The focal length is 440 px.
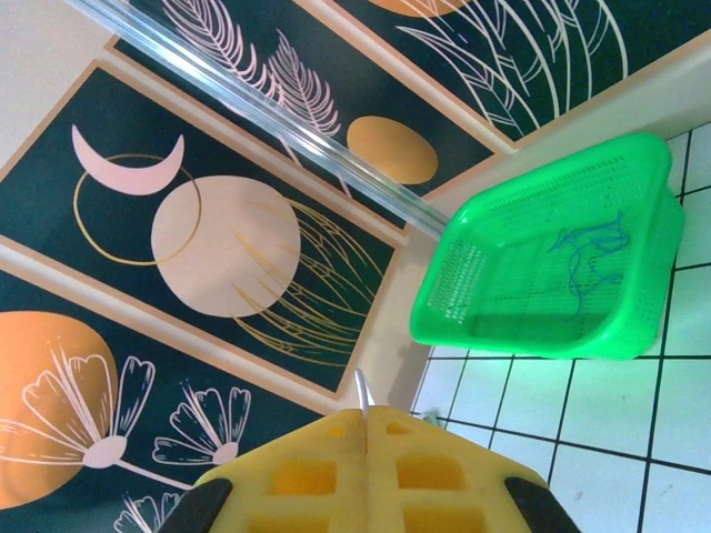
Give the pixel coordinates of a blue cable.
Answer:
[594,251]

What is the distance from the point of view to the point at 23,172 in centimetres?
64.4

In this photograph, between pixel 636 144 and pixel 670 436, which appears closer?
pixel 670 436

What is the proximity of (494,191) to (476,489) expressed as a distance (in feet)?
2.175

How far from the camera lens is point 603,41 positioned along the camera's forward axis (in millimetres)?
483

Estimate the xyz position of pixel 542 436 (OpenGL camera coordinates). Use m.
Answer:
(0.216, -0.191, -0.502)

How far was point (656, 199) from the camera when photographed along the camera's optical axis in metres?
0.408

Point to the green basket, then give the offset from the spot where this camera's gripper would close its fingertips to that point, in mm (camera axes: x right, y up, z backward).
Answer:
[489,300], offset (215, -13, -617)

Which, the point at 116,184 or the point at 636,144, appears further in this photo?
the point at 116,184

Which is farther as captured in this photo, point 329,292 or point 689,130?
point 329,292

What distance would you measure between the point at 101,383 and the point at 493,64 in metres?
0.706

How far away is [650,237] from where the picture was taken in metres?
0.398

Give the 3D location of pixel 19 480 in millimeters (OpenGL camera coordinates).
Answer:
(-450, -280, -583)

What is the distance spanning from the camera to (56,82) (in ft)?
2.238

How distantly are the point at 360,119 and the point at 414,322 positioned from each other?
0.358 metres

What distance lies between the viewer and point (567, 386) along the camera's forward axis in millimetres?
508

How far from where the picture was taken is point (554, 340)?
55.2 centimetres

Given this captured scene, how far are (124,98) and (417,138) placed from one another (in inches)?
19.35

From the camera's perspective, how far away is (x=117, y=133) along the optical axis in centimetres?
70.9
